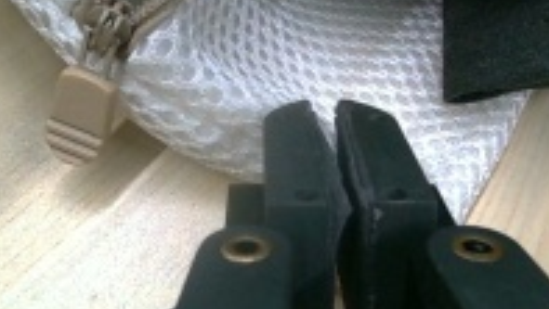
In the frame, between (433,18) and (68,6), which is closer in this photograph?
(68,6)

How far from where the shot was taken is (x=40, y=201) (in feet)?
0.357

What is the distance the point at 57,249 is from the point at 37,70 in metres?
0.038

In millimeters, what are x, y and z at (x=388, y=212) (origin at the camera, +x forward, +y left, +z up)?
(73, -13, -7)

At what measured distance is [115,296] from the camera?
0.104m

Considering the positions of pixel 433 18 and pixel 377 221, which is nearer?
pixel 377 221

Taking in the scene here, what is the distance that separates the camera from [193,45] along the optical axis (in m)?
0.094

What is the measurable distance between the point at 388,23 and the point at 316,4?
16 millimetres

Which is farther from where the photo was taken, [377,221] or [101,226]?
[101,226]

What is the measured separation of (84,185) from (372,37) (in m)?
0.062

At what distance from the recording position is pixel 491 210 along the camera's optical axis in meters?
0.117

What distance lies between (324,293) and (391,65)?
56mm

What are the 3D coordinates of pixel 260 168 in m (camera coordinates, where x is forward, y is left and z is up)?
(0.099, 0.002, -0.002)

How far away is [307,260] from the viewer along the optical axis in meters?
0.074

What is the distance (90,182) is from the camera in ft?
0.370

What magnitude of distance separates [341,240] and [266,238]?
1.5cm

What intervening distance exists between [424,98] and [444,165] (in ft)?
0.049

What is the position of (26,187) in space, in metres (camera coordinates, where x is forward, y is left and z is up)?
(0.109, 0.045, -0.006)

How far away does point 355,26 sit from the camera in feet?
0.396

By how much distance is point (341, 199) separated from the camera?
81 mm

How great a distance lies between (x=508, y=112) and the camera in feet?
0.418
